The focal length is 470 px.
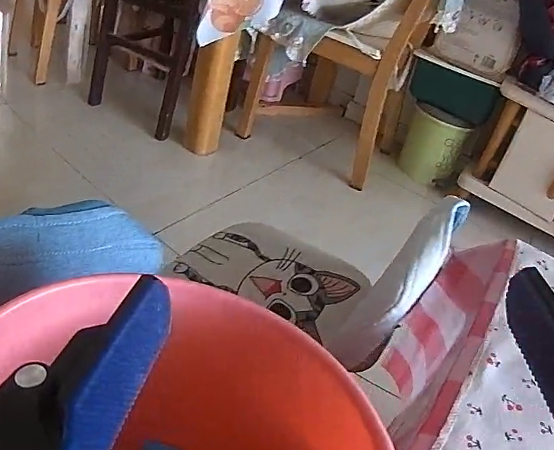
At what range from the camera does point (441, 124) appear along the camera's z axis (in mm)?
1404

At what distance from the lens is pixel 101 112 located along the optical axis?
4.677 feet

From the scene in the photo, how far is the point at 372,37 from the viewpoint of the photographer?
1.197 meters

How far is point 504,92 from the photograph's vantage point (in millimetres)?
1225

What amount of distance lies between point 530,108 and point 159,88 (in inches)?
50.63

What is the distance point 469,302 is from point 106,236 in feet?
1.211

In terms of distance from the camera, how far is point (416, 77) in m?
1.436

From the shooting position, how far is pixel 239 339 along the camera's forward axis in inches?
10.07

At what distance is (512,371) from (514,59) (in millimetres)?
1297

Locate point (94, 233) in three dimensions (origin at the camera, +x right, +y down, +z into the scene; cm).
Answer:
(-14.0, 1.0, 33.9)

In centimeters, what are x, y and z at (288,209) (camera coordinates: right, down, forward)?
(3.0, -4.2, 125.3)

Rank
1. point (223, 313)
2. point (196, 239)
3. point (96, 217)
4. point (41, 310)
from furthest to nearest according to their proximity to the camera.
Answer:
point (196, 239) → point (96, 217) → point (223, 313) → point (41, 310)

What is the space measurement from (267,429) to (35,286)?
0.600 feet

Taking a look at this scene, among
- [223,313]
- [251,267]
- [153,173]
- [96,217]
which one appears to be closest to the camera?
[223,313]

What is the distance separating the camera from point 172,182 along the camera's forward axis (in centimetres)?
123.5

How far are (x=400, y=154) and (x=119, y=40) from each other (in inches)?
40.81

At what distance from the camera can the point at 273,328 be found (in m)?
0.248

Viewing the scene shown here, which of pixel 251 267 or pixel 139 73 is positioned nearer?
pixel 251 267

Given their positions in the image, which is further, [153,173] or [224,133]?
[224,133]

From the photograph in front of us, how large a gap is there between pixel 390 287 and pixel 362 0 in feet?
3.211

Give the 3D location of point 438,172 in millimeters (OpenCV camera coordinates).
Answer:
(539, -171, 1493)

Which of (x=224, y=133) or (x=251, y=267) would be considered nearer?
(x=251, y=267)

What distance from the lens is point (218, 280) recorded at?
602 mm
